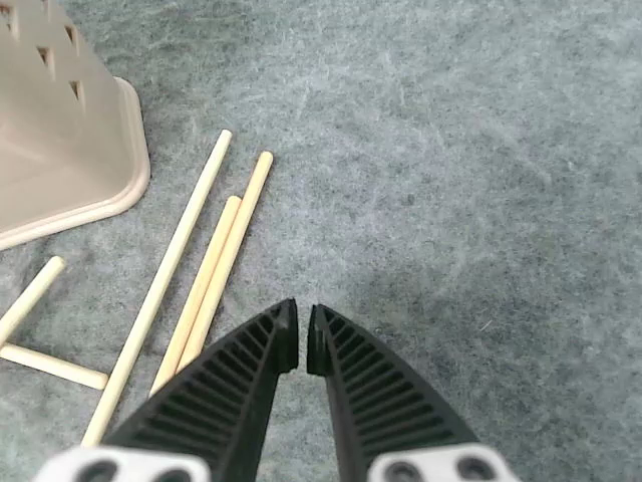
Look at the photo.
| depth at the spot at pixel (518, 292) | 158 millimeters. |
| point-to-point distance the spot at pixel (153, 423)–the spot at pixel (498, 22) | 203 millimeters. |
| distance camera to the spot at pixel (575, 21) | 194 millimeters. |
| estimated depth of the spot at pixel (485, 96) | 187 millimeters. |
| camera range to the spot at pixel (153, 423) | 81 millimeters. |
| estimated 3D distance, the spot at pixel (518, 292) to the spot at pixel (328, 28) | 143 millimeters. |
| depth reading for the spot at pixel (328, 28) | 209 millimeters. |
